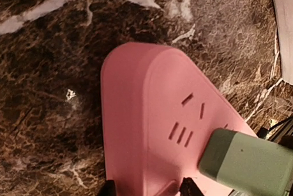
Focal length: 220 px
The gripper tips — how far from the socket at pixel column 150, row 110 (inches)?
Around 1.7 inches to the socket at pixel column 150, row 110.
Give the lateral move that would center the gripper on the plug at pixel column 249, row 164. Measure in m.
Something like 0.043 meters to the right.
